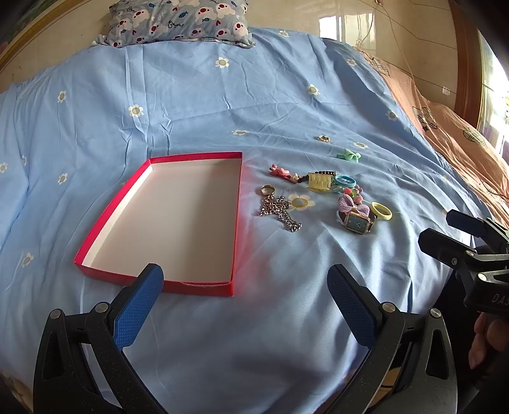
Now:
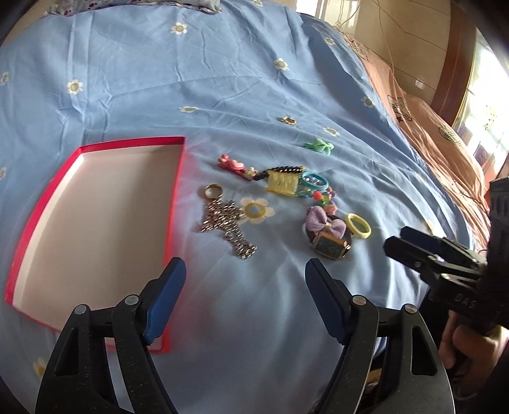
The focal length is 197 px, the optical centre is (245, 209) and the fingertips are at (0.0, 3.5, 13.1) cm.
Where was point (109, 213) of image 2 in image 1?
[184, 205]
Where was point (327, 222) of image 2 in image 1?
[354, 205]
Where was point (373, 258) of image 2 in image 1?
[395, 234]
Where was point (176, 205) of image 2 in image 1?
[239, 199]
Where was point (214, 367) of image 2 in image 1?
[269, 303]
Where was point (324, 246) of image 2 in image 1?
[353, 223]
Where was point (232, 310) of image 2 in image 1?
[284, 262]
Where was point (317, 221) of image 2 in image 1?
[346, 204]
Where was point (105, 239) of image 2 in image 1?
[181, 223]
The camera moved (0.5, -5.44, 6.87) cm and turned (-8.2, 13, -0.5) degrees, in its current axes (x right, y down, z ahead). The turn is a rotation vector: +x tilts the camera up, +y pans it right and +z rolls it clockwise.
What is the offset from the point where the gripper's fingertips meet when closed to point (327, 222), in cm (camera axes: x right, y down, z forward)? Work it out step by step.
Match in image 1: (354, 205)
Lens distortion: large, but it has little effect on this depth
Corrected for the turn = (354, 205) rotated by (8.2, -13, 0.5) degrees = (302, 179)
Disparity in y = 179 - 222 = -43 px
Pixels from centre = 179 - 209 = -30 px
Depth = (focal length * move down - pixels from centre * move ahead) / disparity = (197 * (-5.44) - (-30) * 6.87) / (-43) = (-1071.68 - (-206.1)) / (-43) = -865.58 / (-43) = 20.1 cm
Right of the camera ~ 9.0 cm
Down from the camera ~ 1.5 cm
Offset = (right, down, depth) - fingertips = (9.0, 1.5, 20.1) - (0.0, 3.5, 13.1) = (9.0, -2.0, 7.0) cm
Would the fingertips close on that exact spot? no
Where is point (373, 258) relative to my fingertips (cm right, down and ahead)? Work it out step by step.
Match in image 1: (395, 234)
Lens distortion: large, but it has little effect on this depth
Corrected for the turn = (395, 234) rotated by (8.2, -13, 0.5) degrees = (333, 205)
Disparity in y = 205 - 258 = -53 px
Pixels from centre = 205 - 209 = -4 px
Depth = (focal length * move down - pixels from centre * move ahead) / disparity = (197 * (-5.44) - (-4) * 6.87) / (-53) = (-1071.68 - (-27.48)) / (-53) = -1044.2 / (-53) = 19.7 cm
Right of the camera ~ 15.7 cm
Down from the camera ~ 6.0 cm
Offset = (right, down, depth) - fingertips = (15.7, 6.0, 19.7) - (0.0, 3.5, 13.1) = (15.7, 2.5, 6.6) cm
Would the fingertips close on that exact spot? no
